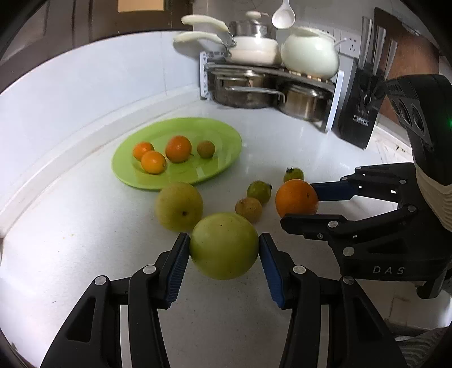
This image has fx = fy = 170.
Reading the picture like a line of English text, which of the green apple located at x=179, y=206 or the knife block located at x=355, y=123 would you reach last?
the knife block
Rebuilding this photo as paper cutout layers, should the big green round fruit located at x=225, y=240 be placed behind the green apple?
no
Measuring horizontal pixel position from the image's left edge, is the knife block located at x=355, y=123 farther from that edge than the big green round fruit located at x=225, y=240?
yes
